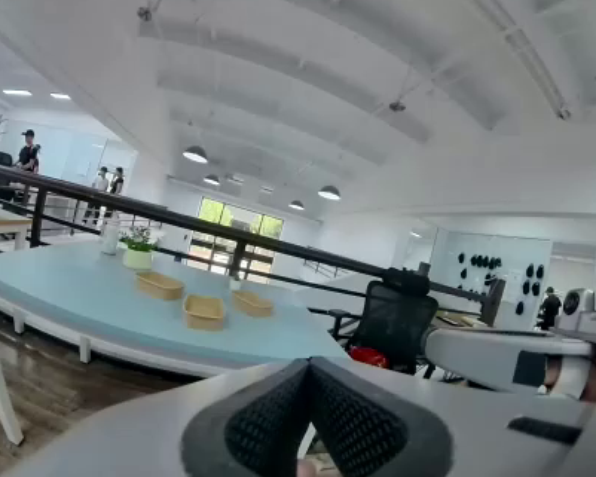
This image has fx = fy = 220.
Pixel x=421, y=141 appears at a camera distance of 392.0 centimetres.
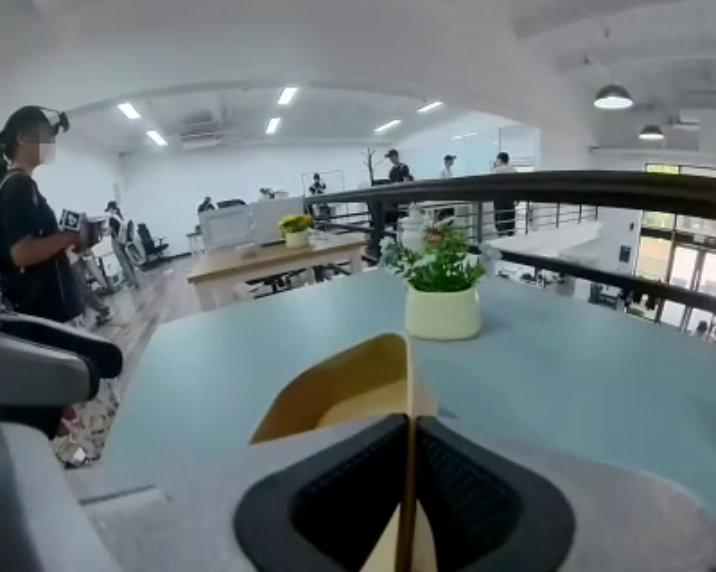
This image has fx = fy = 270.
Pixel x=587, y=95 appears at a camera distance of 327.2 centimetres.
